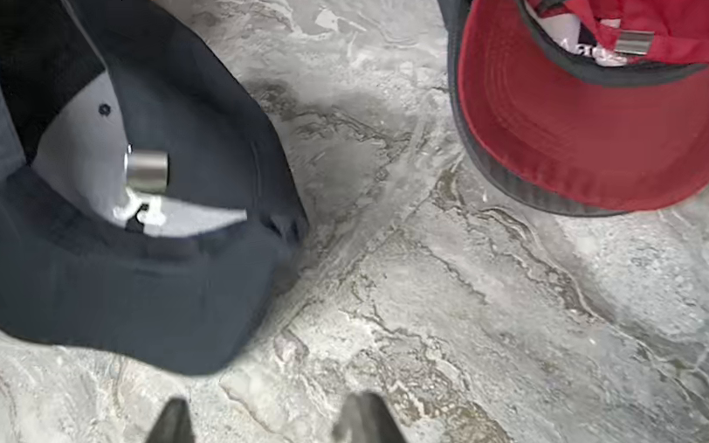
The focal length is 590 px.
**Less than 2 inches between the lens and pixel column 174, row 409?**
no

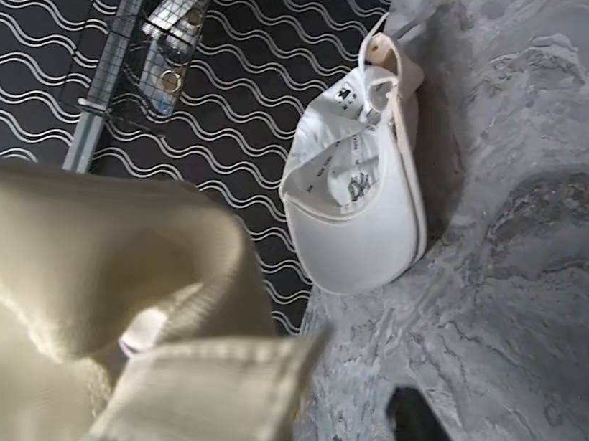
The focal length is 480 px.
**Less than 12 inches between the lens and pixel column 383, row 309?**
no

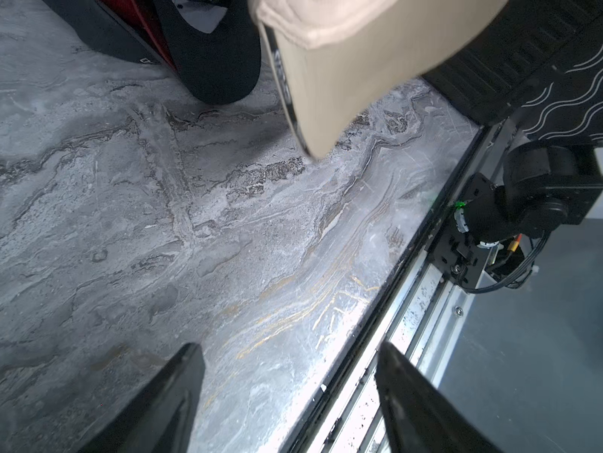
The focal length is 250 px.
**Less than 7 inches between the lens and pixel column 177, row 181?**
no

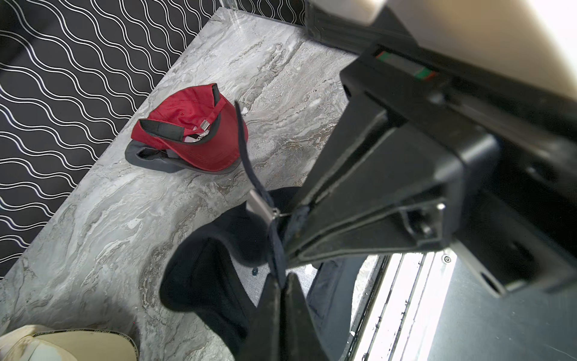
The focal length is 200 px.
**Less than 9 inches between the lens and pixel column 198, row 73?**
no

